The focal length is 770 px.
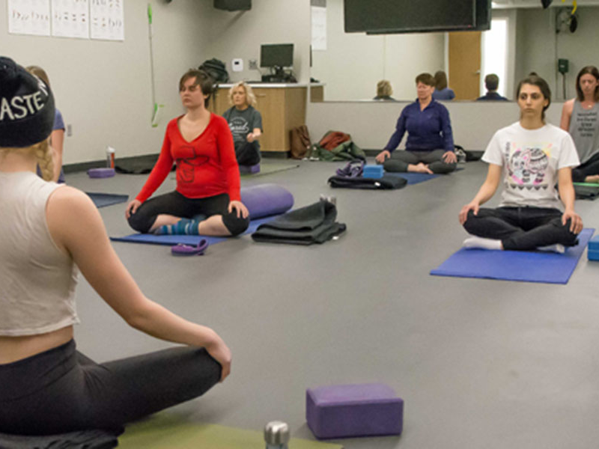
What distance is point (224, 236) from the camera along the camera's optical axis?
457 centimetres

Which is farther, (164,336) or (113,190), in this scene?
(113,190)

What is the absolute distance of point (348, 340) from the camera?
8.92 feet

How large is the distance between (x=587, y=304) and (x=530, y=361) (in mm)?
756

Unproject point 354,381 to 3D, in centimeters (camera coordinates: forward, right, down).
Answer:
(234, 17, 48)

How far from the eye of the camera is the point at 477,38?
9.72m

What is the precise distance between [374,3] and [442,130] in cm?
151

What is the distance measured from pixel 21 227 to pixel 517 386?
4.87 ft

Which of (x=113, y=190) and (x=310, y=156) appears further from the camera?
(x=310, y=156)

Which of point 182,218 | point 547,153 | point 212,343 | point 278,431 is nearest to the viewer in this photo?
point 278,431

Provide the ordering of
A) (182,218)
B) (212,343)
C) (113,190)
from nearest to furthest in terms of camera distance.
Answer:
(212,343) < (182,218) < (113,190)

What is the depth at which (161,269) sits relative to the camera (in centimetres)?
381

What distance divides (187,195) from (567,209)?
7.16ft

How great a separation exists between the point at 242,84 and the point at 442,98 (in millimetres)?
3433

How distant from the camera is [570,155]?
3.84 m

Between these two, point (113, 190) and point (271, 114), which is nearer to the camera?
point (113, 190)

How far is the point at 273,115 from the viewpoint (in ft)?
31.8

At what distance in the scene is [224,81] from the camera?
10091mm

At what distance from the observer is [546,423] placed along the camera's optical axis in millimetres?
2021

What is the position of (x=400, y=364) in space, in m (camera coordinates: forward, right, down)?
(2.49, 0.33, 0.45)

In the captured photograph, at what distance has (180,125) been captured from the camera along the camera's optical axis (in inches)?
177

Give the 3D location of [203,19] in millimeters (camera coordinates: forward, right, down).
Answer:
(10254, -1280, -2734)

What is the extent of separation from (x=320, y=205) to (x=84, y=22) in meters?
4.67
